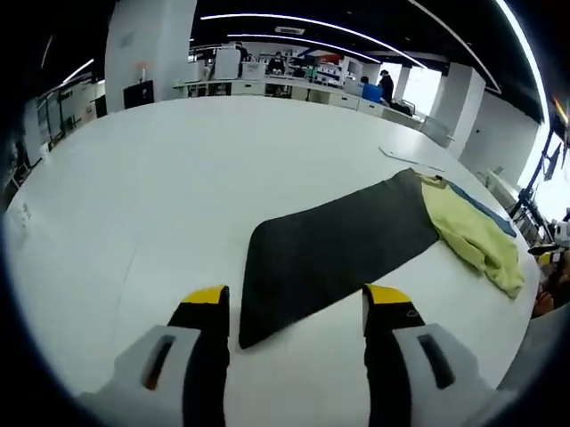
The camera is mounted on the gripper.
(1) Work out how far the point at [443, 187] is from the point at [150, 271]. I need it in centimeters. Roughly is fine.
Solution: around 57 centimeters
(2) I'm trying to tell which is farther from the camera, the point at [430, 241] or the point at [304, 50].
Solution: the point at [304, 50]
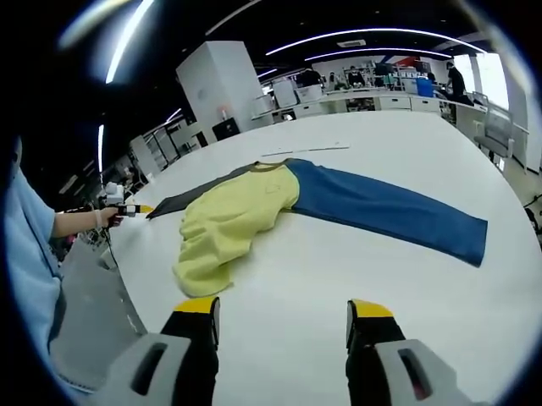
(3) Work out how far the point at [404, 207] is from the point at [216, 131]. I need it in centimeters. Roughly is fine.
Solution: around 296 centimeters
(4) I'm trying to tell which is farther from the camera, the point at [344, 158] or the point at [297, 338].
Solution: the point at [344, 158]
